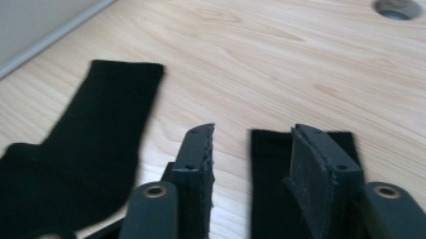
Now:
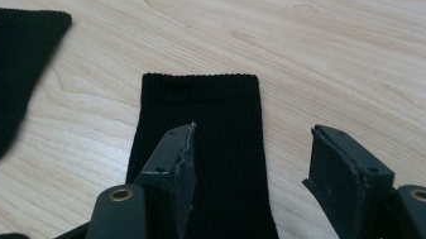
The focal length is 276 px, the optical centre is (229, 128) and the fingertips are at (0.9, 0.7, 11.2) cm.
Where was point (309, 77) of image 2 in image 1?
[399, 133]
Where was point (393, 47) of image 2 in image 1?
out of view
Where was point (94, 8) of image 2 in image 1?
[182, 58]
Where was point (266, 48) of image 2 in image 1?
[351, 102]
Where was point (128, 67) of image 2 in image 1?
[225, 118]
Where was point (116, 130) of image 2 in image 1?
[226, 181]
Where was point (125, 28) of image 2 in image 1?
[215, 79]
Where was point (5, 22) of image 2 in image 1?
[110, 73]
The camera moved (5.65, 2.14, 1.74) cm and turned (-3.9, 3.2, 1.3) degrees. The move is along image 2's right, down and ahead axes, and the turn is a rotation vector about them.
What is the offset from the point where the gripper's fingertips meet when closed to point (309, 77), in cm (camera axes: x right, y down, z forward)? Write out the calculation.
In image 1: (399, 133)
Lens distortion: small
Corrected for the turn = (399, 133) rotated by (3.9, -3.2, -1.3) degrees = (379, 111)
Disparity in x = 379 − 309 = 70 px
Pixels from centre = 379 − 229 = 150 px
Depth = (focal length × move right − pixels from centre × move ahead) / disparity = (276 × 5.65 − 150 × 1.74) / 70 = (1559.4 − 261) / 70 = 1298.4 / 70 = 18.5 cm
Right of the camera = (x − centre x) × depth / focal length = (309 − 229) × 18.5 / 276 = 5.4 cm
Down from the camera = (y − centre y) × depth / focal length = (77 − 128) × 18.5 / 276 = -3.4 cm
From the fingertips = (right, down, depth) − fingertips = (5.4, -3.4, 18.5) − (0.9, 0.7, 11.2) = (4.5, -4.1, 7.3) cm
If I closed now, would that point be between the fingertips? no
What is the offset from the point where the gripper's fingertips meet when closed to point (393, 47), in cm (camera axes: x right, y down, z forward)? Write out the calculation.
In image 1: out of view, so can't triangulate
Depth ≈ 19.8 cm
Right of the camera ≈ 11.9 cm
Down from the camera ≈ -5.9 cm
From the fingertips = (right, down, depth) − fingertips = (11.9, -5.9, 19.8) − (0.9, 0.7, 11.2) = (11.0, -6.6, 8.6) cm
If I closed now, would that point be between the fingertips? no
